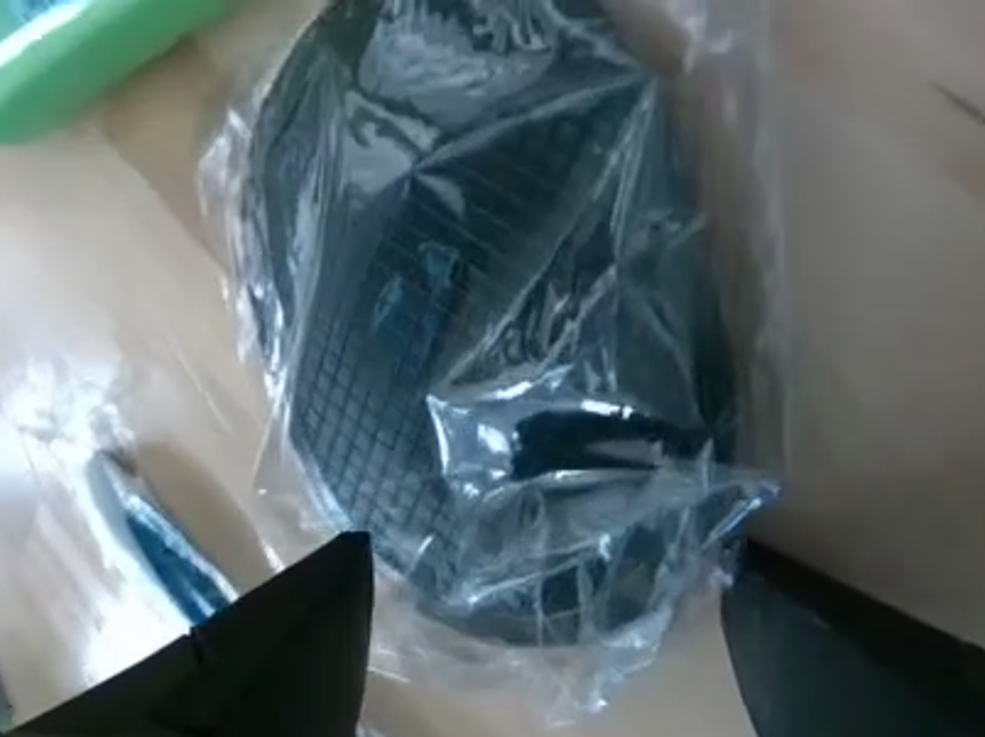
Query: Determine the left-right offset of the wrapped dark disc at pixel (474, 344) from the fingertips. In cm, please. No need to be exact. Number only. Count right as positive.
Result: -1
Query: How far must the jaws travel forward to reach the level of the wrapped dark disc at pixel (474, 344), in cm? No need to be exact. Number only.
Result: 1
Query: Using the camera on my hand, how far up or down is the wrapped dark disc at pixel (474, 344) from where I point, in cm? No need to be exact. Number only. Count down as positive.
Result: -3
